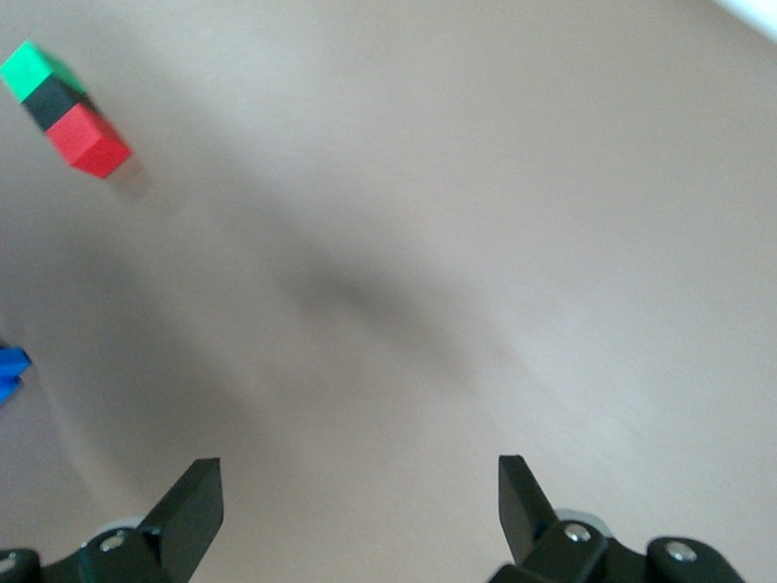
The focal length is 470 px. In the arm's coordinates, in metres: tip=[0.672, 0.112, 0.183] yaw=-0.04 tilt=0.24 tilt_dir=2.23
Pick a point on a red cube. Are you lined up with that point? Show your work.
Red cube: at (81, 136)
Spot straight below the gripper: (412, 391)
Error right in the image ≈ -0.247 m
Error up in the image ≈ 0.195 m
Image right, in the arm's axes = (cos(yaw), sin(yaw)) = (cos(-0.04), sin(-0.04)) = (0.999, -0.040)
Image up, in the arm's axes = (-sin(yaw), cos(yaw)) = (0.040, 0.999)
Move = error right × image right + error up × image up = -0.247 × (0.999, -0.040) + 0.195 × (0.040, 0.999) = (-0.239, 0.205) m
Target = tip + move = (0.672, 0.112) + (-0.239, 0.205) = (0.433, 0.317) m
Distance to move = √((-0.239)² + 0.205²) = 0.315 m
Lined up (within 0.02 m)? 0.315 ≥ 0.02, so no
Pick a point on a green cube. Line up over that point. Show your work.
Green cube: at (28, 67)
Spot straight below the gripper: (412, 391)
Error right in the image ≈ -0.291 m
Error up in the image ≈ 0.252 m
Image right, in the arm's axes = (cos(yaw), sin(yaw)) = (cos(-0.04), sin(-0.04)) = (0.999, -0.040)
Image up, in the arm's axes = (-sin(yaw), cos(yaw)) = (0.040, 0.999)
Move = error right × image right + error up × image up = -0.291 × (0.999, -0.040) + 0.252 × (0.040, 0.999) = (-0.281, 0.263) m
Target = tip + move = (0.672, 0.112) + (-0.281, 0.263) = (0.391, 0.375) m
Distance to move = √((-0.281)² + 0.263²) = 0.385 m
Lined up before moving (within 0.02 m)? 0.385 ≥ 0.02, so no
